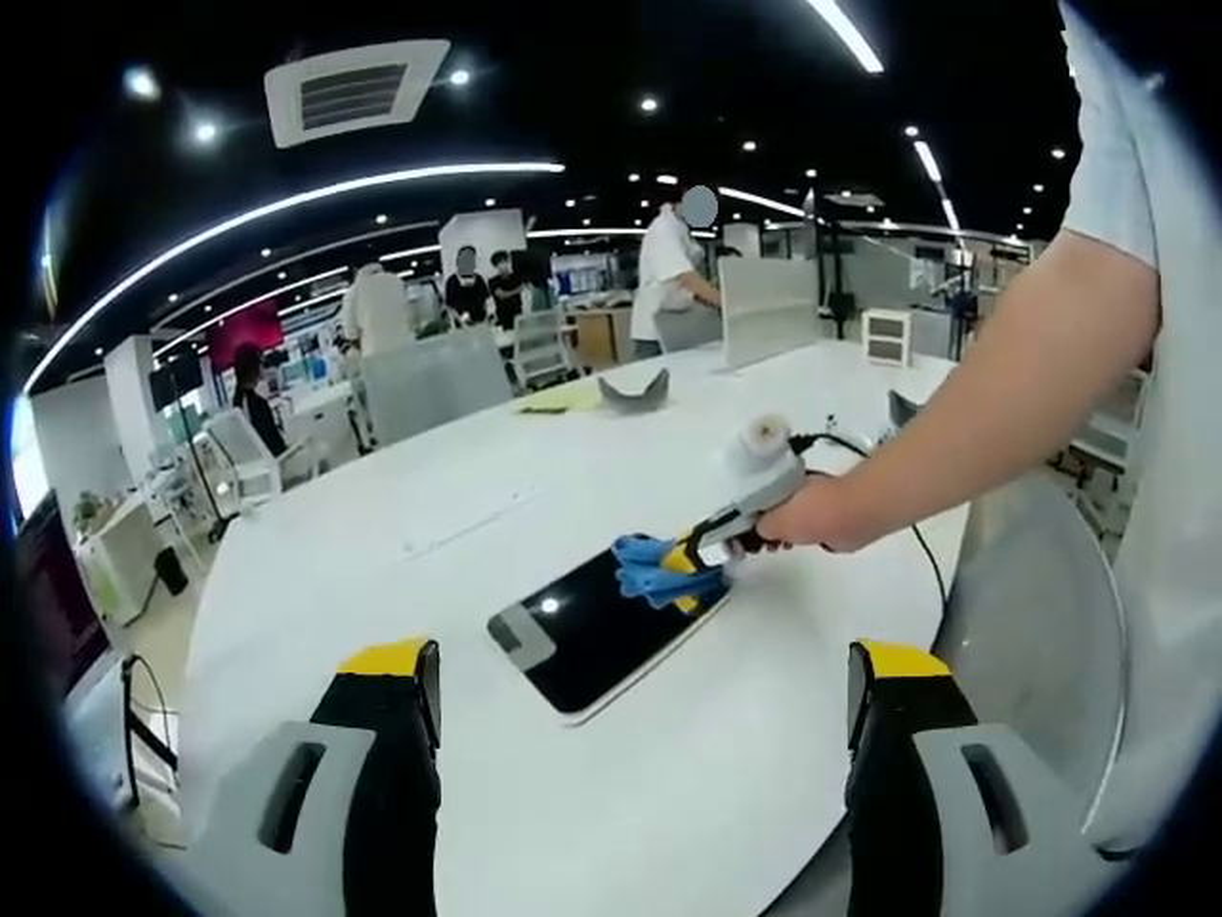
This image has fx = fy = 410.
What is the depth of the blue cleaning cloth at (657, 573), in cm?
45.7
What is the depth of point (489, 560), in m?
0.51
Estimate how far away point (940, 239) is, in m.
4.10
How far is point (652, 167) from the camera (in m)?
4.36
